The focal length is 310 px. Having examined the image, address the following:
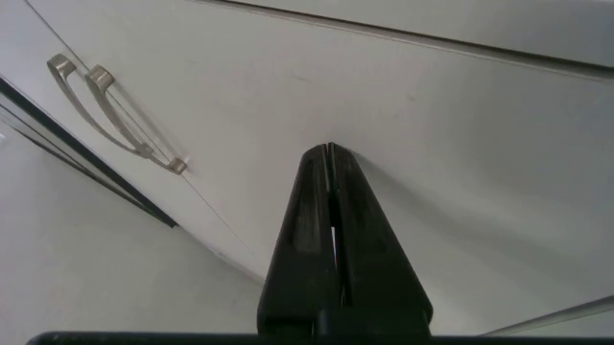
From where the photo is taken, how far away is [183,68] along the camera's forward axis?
15.7cm

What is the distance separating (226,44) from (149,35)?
57 millimetres

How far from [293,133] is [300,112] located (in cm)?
1.8

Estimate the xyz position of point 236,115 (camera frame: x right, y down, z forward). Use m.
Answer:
(-0.035, -0.029, 0.164)

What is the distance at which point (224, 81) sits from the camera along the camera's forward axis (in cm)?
14.5

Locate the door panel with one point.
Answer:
(460,125)

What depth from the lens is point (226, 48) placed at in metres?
0.126

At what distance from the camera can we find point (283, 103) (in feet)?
0.439

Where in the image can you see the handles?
(108, 106)

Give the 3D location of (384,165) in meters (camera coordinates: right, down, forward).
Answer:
(0.033, -0.002, 0.131)

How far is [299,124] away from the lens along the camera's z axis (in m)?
0.140

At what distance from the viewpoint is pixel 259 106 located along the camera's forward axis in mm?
146

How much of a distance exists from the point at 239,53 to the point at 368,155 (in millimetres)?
67

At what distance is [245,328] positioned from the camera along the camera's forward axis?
78.4cm

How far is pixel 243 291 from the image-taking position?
2.702 ft

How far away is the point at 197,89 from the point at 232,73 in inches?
1.46
